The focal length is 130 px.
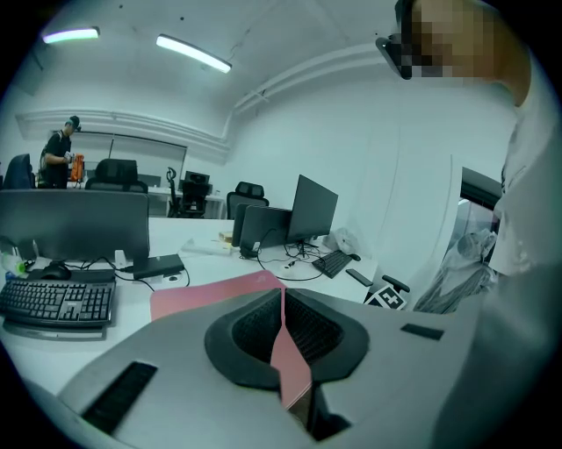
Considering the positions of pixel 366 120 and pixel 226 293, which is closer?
pixel 226 293

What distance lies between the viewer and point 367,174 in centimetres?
112.4

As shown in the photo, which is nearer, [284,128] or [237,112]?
[284,128]

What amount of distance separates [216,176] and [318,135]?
2.73 metres

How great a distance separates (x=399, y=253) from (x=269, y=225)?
1.14m

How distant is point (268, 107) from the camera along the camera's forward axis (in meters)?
2.17

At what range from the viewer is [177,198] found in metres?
2.21

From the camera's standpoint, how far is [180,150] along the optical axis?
7.858ft

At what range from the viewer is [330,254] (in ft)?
2.83

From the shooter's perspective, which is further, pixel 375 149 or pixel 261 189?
pixel 261 189

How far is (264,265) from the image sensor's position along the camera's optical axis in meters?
0.62

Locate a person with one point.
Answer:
(61, 153)

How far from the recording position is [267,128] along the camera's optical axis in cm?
215.9

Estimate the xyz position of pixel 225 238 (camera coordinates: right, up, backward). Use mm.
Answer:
(-328, -86, -727)

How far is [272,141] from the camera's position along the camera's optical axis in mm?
2045

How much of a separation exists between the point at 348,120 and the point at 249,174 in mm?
1869

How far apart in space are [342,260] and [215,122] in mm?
3646

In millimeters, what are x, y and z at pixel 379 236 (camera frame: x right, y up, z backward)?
(889, -113, -1048)
